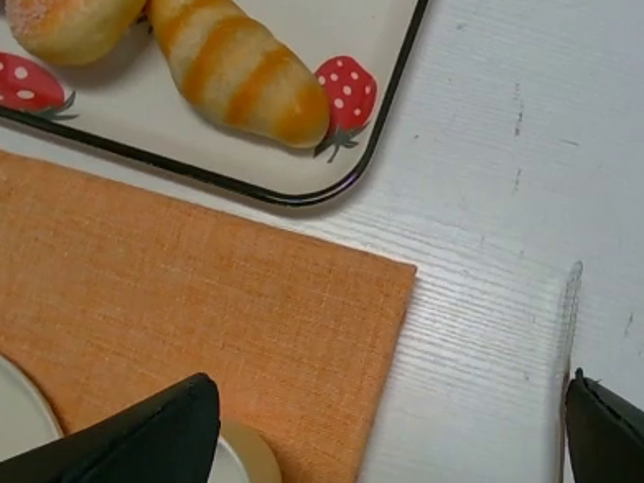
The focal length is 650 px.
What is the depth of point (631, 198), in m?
0.372
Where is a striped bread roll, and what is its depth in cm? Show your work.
Location: (233, 71)
Edge pixels: (198, 107), (266, 30)
Apparent size = sqrt((266 - 198)^2 + (107 - 30)^2) = 103 px
Physical size: about 5.7 cm
Depth = focal length * physical size / apparent size = 650 * 5.7 / 103 = 36.0 cm
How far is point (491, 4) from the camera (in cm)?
38.8
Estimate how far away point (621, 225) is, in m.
0.370
